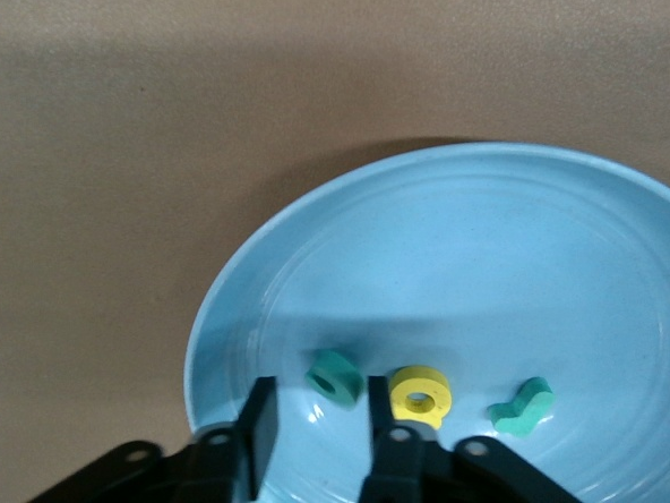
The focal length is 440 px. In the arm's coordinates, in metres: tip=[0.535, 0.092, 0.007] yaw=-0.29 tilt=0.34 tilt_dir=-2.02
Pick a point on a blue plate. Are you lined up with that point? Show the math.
Blue plate: pixel (527, 254)
Spot straight below the gripper: (324, 388)
Error right in the image: about 0.072 m
Error up in the image: about 0.055 m
Image right, in the arm's axes = (cos(yaw), sin(yaw)) = (cos(-0.29), sin(-0.29)) = (0.958, -0.286)
Image up, in the arm's axes = (-sin(yaw), cos(yaw)) = (0.286, 0.958)
Move = error right * image right + error up * image up = 0.072 * (0.958, -0.286) + 0.055 * (0.286, 0.958) = (0.085, 0.032) m
Goal = tip + move = (0.535, 0.092) + (0.085, 0.032) = (0.620, 0.124) m
Distance to move = sqrt(0.085^2 + 0.032^2) = 0.091 m
Lined up (within 0.02 m)? 0.091 >= 0.02, so no
